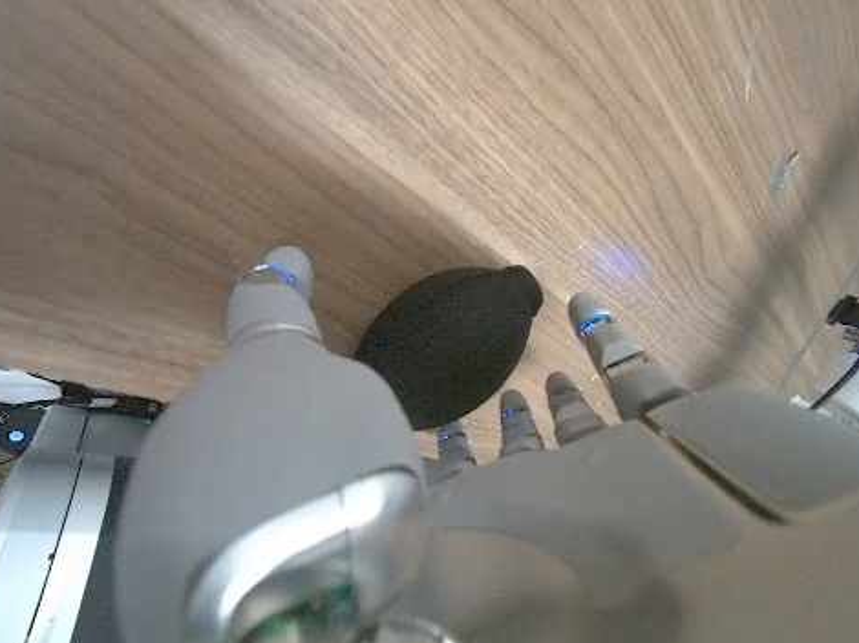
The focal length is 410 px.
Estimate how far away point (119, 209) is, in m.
0.121
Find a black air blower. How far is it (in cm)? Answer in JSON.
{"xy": [446, 347], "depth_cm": 15.3}
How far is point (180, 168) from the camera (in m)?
0.125
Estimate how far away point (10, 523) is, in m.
0.294
